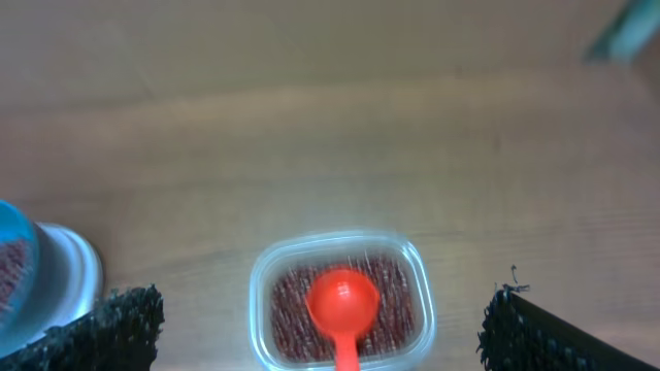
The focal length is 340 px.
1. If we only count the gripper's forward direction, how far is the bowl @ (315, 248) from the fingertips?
19.1 centimeters
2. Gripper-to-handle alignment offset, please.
1.2 centimeters right, 15.9 centimeters down
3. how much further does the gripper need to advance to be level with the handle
12.4 centimeters
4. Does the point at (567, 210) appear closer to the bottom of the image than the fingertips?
No
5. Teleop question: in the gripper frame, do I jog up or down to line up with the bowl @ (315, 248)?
Down
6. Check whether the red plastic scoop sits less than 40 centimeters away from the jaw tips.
Yes
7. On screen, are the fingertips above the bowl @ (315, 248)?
No
